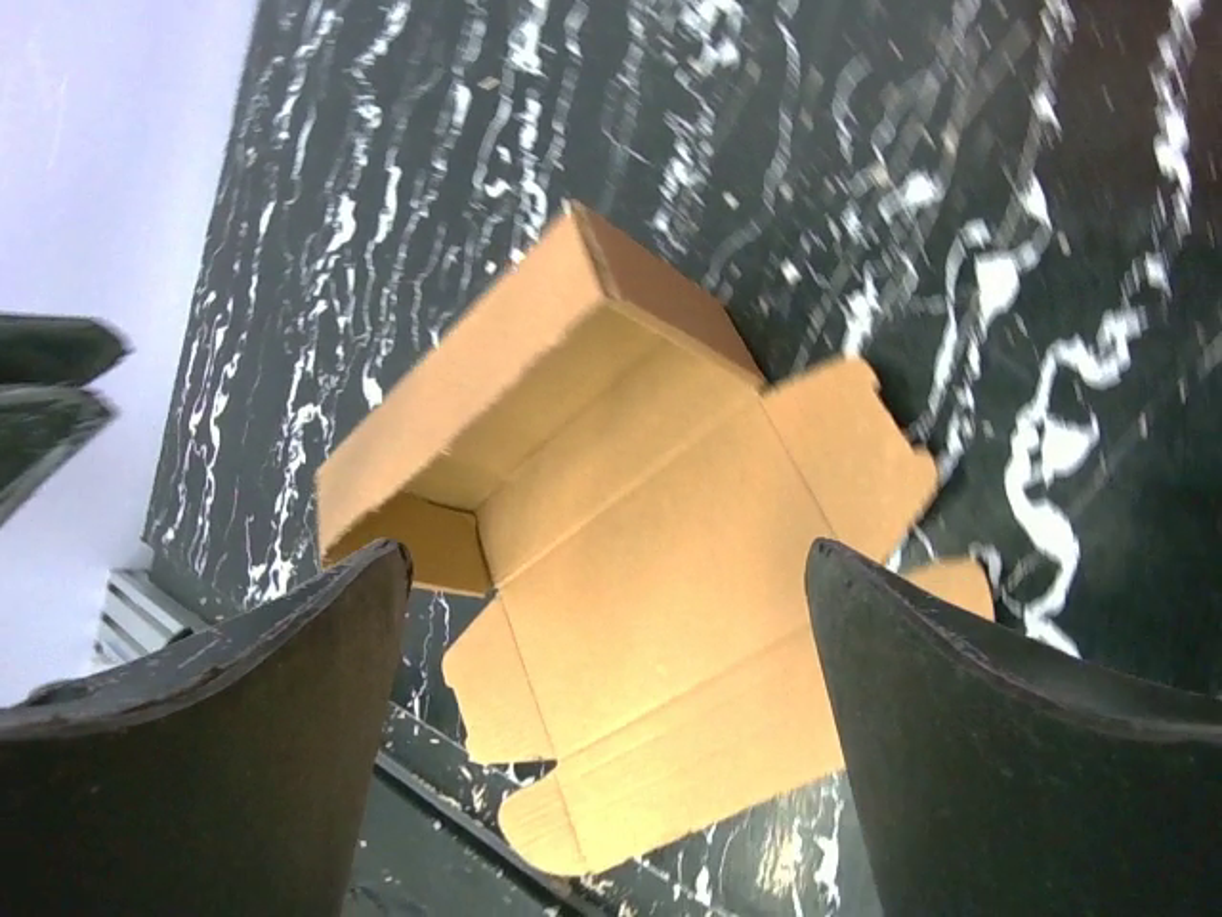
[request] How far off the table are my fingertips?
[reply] approximately 156 mm
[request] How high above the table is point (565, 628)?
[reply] approximately 0 mm
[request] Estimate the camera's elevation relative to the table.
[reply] approximately 274 mm
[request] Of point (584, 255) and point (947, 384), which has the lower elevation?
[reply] point (947, 384)
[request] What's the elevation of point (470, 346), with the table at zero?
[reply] approximately 92 mm
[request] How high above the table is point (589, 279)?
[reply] approximately 96 mm
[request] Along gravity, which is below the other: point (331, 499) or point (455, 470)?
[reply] point (455, 470)
